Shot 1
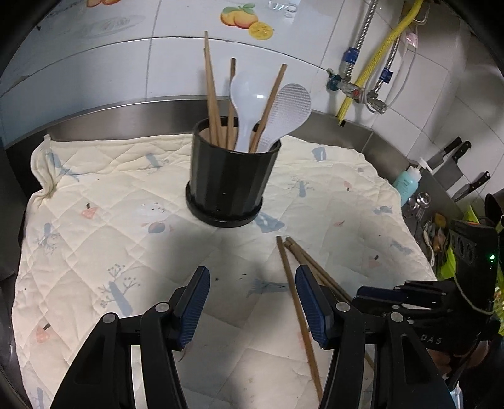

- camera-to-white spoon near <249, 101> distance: 0.223 m
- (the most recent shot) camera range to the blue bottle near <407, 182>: 0.405 m
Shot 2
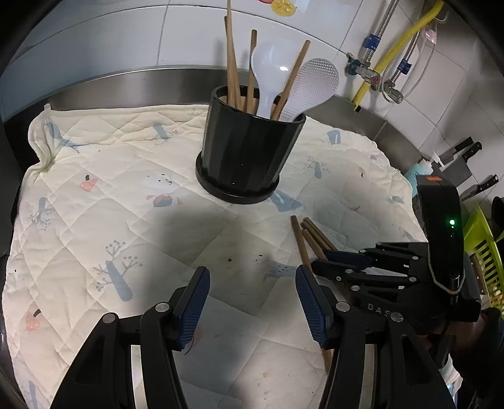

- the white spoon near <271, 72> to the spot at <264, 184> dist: 0.145 m
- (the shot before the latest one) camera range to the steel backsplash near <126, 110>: 0.214 m
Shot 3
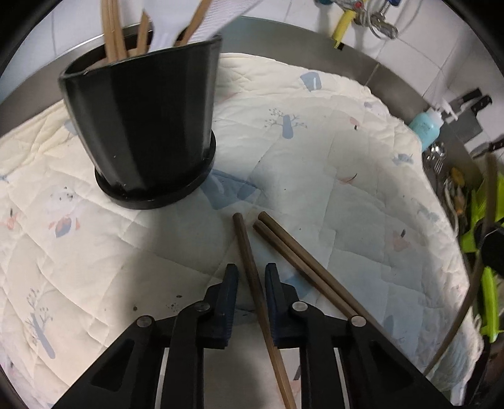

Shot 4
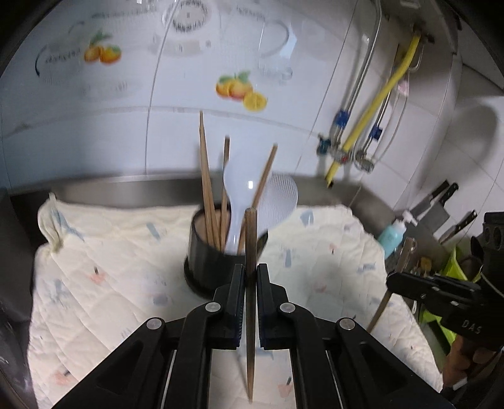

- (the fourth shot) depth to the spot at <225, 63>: 0.229 m
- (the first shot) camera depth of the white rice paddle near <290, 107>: 0.210 m
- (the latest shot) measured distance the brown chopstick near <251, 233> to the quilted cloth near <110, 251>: 0.295 m
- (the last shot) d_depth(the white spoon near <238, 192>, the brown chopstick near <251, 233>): 0.168 m
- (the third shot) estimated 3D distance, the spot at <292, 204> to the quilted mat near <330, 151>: 0.100 m
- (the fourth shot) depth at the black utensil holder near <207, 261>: 0.228 m
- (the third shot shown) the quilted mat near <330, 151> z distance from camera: 0.206 m
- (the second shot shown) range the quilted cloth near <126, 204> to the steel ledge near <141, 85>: 0.176 m
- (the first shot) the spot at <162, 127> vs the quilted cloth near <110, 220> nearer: the quilted cloth near <110, 220>
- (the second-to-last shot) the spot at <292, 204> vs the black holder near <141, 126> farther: the spot at <292, 204>
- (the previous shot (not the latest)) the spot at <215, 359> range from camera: 0.097 m
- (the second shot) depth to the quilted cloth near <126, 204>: 0.184 m
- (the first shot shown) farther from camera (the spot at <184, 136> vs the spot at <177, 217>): the spot at <184, 136>
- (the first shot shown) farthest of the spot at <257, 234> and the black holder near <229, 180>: the spot at <257, 234>
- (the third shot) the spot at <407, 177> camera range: 0.231 m
